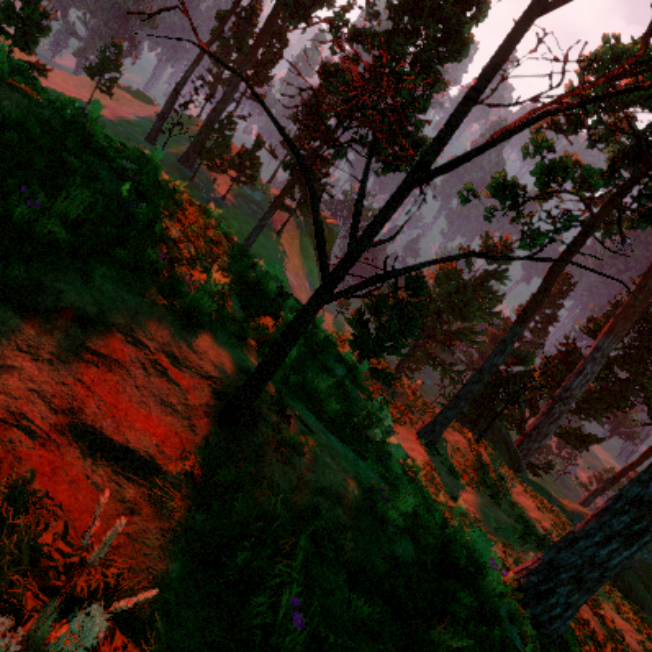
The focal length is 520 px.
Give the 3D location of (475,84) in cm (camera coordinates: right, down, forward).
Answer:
(89, -147, 316)

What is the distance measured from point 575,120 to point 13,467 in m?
24.7

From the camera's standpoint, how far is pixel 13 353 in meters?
3.17

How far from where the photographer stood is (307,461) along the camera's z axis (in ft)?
15.5

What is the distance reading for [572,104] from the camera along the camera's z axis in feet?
7.90

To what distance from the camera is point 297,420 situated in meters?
5.22

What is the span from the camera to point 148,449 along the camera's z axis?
3485 millimetres

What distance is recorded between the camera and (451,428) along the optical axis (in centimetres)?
2534

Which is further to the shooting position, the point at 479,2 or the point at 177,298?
the point at 479,2

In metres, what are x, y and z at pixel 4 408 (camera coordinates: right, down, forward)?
(-1.85, 0.47, 2.85)

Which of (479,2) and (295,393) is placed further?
(479,2)

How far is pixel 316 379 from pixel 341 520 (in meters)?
1.99

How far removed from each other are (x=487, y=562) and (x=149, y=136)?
43870 millimetres

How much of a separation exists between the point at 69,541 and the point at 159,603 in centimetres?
54

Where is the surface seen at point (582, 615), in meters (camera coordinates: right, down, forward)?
(6.29, 7.17, 15.31)

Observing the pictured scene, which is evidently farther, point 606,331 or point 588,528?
point 606,331

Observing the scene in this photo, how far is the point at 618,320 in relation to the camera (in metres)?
40.1

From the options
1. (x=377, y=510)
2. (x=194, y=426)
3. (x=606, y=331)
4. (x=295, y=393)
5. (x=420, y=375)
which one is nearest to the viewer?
(x=194, y=426)

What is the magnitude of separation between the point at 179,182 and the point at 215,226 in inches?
45.5

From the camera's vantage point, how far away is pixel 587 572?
11.5 meters

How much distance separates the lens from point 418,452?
21.0 meters

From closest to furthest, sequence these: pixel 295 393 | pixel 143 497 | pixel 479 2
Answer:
pixel 143 497 < pixel 295 393 < pixel 479 2

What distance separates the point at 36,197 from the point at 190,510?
278 cm
